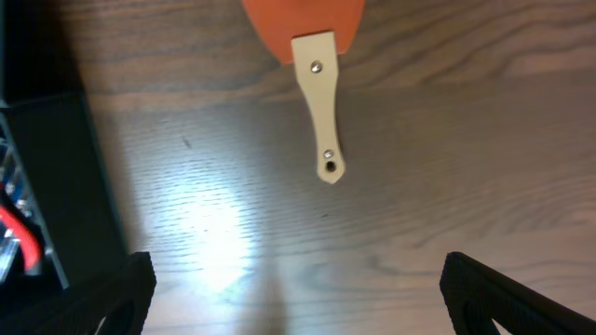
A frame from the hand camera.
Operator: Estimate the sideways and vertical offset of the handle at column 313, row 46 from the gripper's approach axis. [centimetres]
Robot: It's 1.3 centimetres right and 5.8 centimetres up.
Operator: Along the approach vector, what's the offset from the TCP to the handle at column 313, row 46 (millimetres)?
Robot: Close to 180 millimetres.
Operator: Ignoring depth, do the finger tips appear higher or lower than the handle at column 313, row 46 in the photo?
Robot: The finger tips are lower in the photo.
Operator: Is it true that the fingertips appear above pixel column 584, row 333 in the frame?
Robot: Yes.
